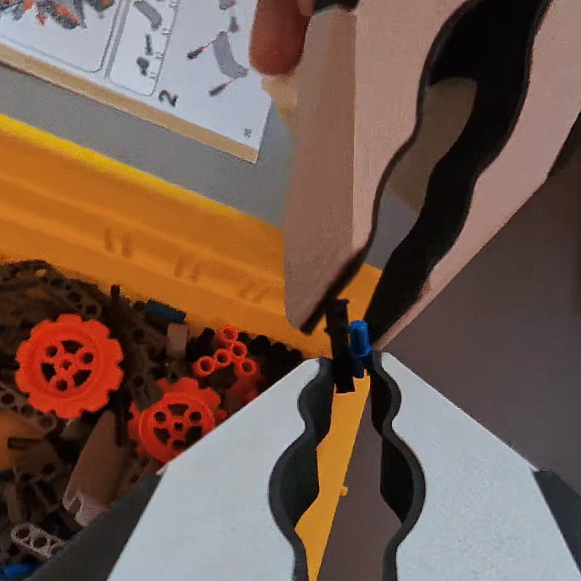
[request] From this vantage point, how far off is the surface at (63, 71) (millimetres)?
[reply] Maybe 280 millimetres.
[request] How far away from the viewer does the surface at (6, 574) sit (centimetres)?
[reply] Roughly 20.7 centimetres.
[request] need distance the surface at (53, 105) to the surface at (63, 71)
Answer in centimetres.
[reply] It's about 1.5 centimetres.
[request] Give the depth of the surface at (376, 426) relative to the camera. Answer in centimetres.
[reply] Close to 12.2 centimetres.
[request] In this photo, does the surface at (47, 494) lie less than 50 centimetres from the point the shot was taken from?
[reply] yes
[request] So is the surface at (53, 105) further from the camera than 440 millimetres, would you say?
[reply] no
